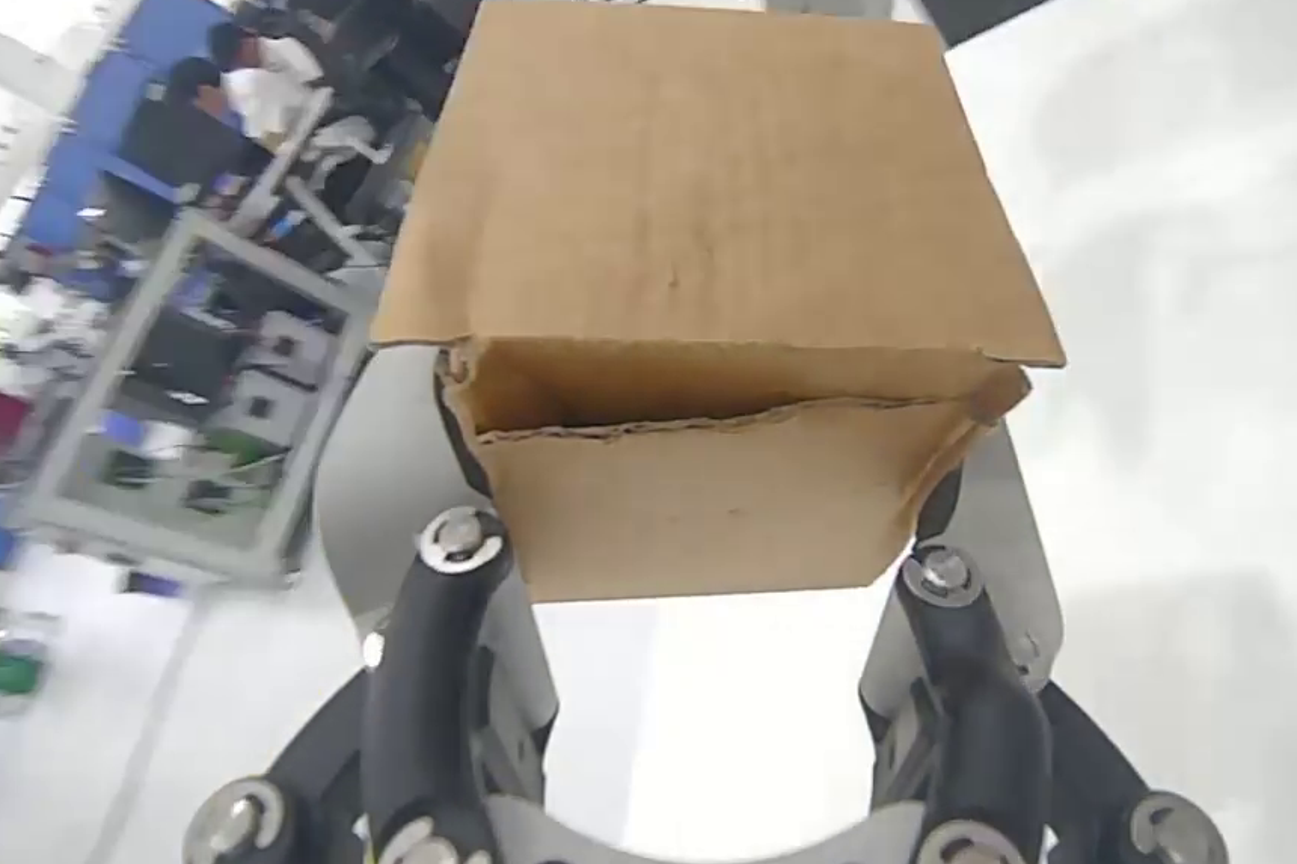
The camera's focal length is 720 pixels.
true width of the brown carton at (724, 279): 8.5 cm
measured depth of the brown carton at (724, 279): 9.3 cm
